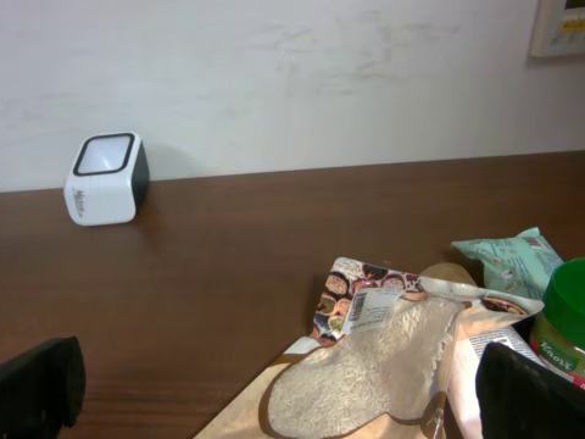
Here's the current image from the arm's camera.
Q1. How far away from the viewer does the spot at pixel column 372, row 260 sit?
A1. about 0.408 metres

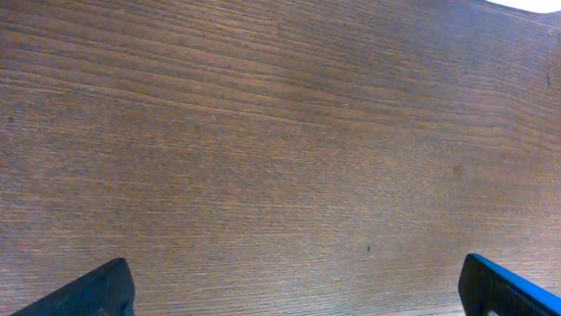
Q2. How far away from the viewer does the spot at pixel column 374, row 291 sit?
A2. about 0.233 metres

